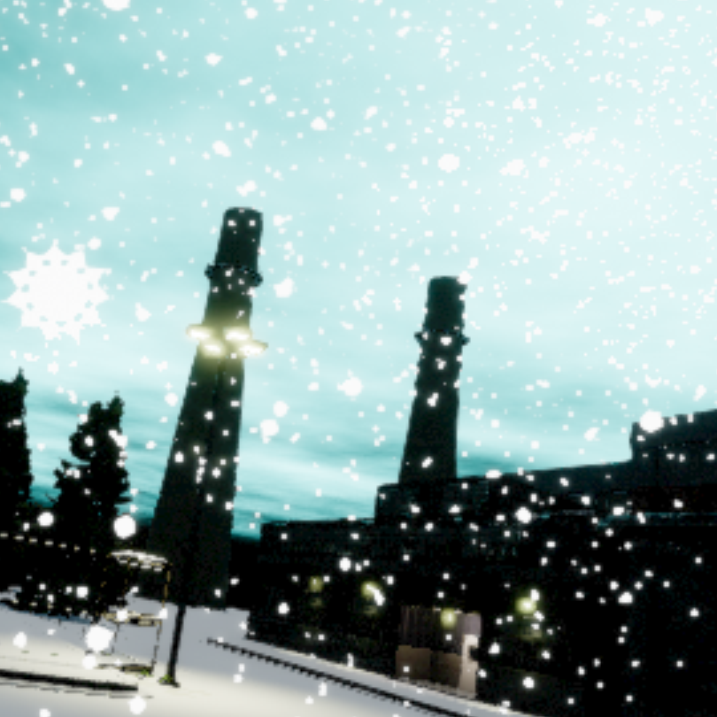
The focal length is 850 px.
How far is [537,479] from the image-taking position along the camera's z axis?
82.0 metres

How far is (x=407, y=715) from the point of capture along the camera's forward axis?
26.6m

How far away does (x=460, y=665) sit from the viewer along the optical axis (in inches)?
1607

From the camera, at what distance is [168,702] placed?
19611mm

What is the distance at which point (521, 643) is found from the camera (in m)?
35.3

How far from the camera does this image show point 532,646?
3475 cm

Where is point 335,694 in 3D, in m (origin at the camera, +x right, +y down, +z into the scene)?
(-1.00, 11.70, 29.33)

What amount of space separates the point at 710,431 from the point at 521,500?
15.0m

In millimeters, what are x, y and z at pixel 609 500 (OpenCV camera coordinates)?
(19859, 12034, 74394)

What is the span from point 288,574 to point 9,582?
1714cm

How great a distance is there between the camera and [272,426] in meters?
7.14

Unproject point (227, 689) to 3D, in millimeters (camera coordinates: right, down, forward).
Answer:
(-4065, 9938, 24772)

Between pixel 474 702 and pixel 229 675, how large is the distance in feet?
37.6

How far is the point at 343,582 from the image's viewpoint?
156 feet

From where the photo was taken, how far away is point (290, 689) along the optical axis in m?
28.3
